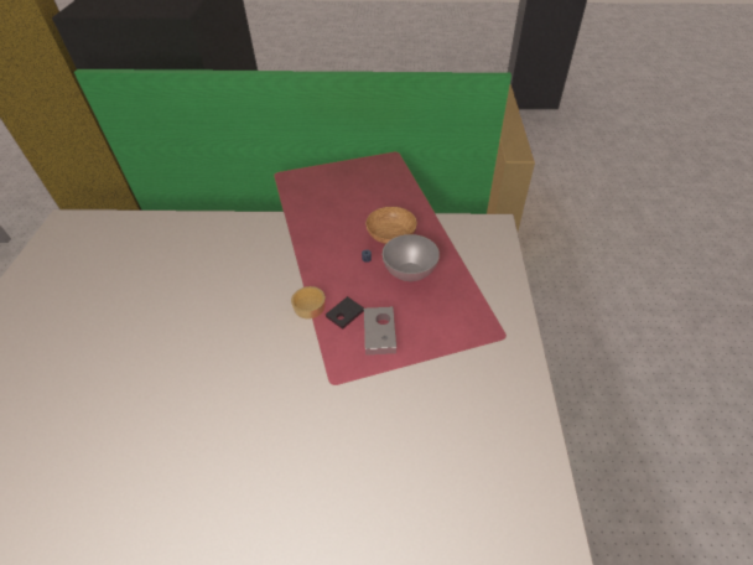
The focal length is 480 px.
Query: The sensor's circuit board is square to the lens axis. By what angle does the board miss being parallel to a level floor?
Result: 43 deg
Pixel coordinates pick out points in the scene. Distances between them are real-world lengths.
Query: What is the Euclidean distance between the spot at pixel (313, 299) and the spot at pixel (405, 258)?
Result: 22.4 cm
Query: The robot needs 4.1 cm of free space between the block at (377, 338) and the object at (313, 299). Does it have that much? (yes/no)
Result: Yes
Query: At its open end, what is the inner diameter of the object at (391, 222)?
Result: 11.4 cm
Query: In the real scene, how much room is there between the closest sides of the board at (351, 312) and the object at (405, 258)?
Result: 9.3 cm
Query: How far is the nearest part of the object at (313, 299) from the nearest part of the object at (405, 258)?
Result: 14.0 cm
